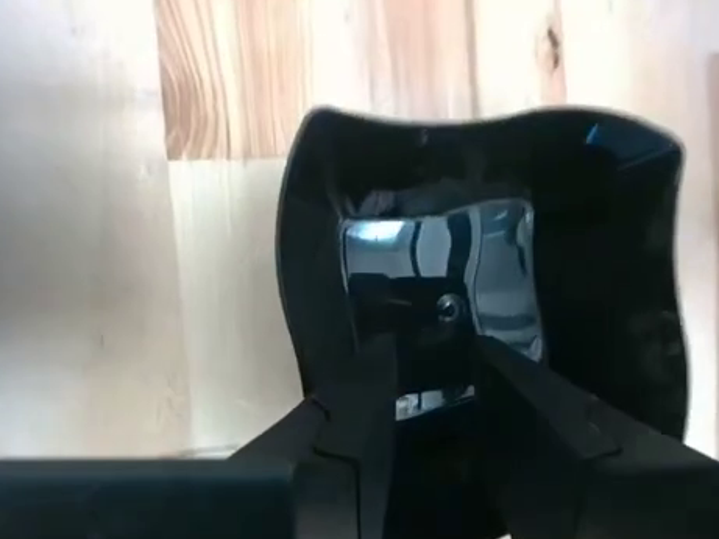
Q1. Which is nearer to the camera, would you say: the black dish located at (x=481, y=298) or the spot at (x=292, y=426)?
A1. spot at (x=292, y=426)

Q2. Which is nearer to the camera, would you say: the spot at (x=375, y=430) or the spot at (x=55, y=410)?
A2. spot at (x=375, y=430)

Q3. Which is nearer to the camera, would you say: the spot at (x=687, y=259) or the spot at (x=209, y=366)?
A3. spot at (x=209, y=366)

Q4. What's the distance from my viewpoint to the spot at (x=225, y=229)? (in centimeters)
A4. 12.3

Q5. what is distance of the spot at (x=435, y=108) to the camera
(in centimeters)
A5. 13.2

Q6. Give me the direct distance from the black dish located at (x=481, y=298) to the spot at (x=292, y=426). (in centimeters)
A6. 7.1

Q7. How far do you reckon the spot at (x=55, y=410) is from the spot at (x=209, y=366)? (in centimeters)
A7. 3.5

